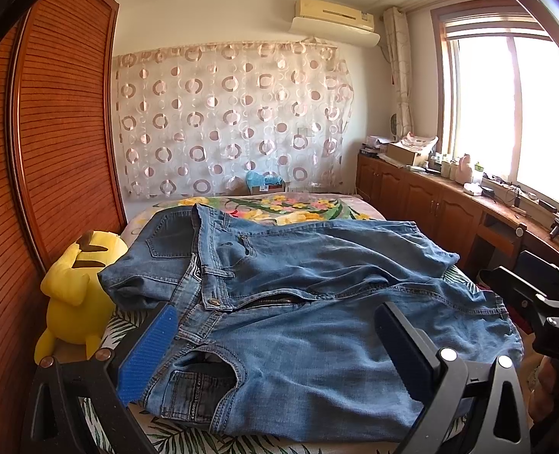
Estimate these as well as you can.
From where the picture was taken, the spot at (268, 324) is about 252 millimeters away.
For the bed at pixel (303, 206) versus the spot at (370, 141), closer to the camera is the bed at pixel (303, 206).
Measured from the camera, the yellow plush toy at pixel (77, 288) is 368 millimeters away.
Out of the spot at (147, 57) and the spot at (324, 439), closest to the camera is the spot at (324, 439).
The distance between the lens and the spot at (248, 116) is 1848 millimeters.
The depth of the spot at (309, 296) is 304 millimeters.
